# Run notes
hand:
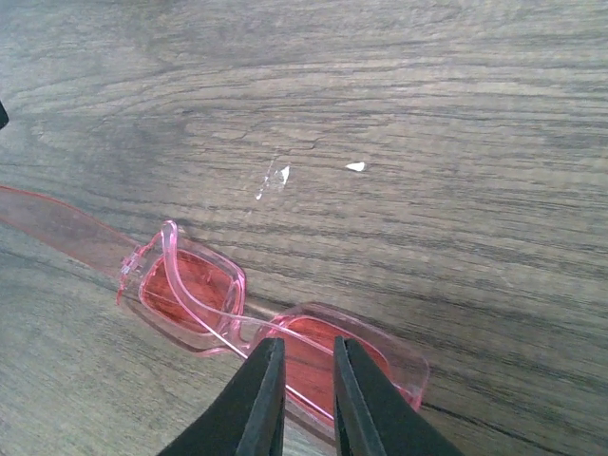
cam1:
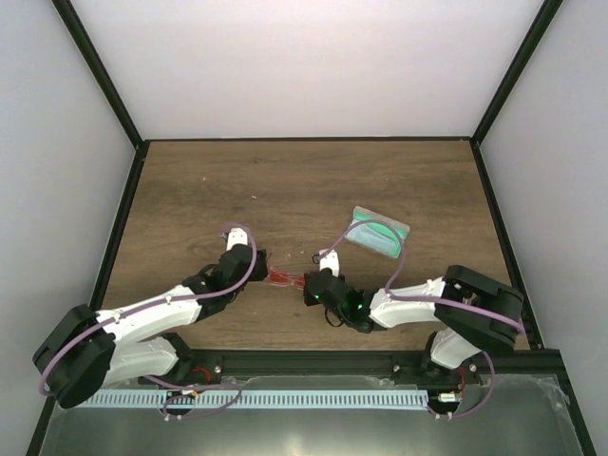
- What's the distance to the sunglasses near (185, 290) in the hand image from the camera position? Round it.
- 18 centimeters
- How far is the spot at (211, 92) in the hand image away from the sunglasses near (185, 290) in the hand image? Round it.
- 13 centimeters
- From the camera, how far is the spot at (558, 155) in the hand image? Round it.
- 15 centimeters
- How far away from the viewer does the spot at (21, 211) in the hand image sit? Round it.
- 25 centimeters
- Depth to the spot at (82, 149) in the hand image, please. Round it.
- 26 centimeters
